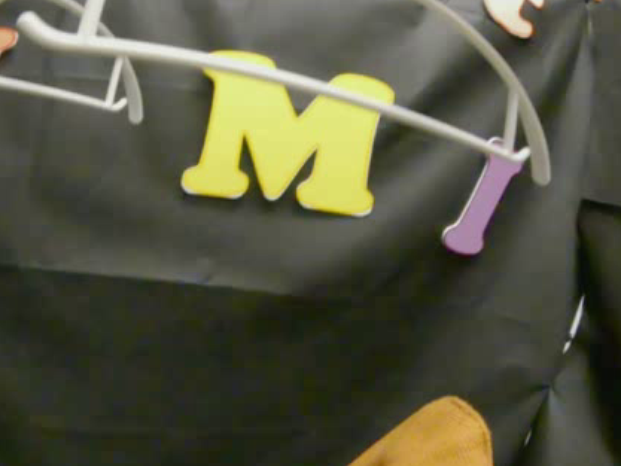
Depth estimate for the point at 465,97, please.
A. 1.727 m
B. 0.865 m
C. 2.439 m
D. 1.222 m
B
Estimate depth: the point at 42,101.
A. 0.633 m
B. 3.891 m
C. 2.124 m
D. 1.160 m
A
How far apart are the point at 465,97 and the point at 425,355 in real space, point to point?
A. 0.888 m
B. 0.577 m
B
